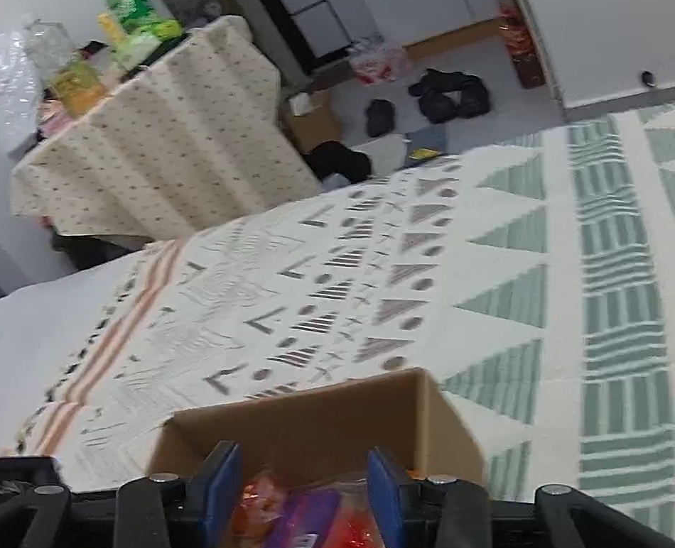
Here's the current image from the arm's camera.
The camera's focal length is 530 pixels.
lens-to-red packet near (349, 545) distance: 226 millimetres.
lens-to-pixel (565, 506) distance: 79 millimetres.
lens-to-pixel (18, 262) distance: 1528 millimetres.
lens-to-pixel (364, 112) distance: 2242 millimetres.
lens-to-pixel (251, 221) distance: 722 millimetres.
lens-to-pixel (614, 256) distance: 354 millimetres.
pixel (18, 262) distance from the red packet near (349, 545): 1687 millimetres.
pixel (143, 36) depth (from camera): 850 millimetres.
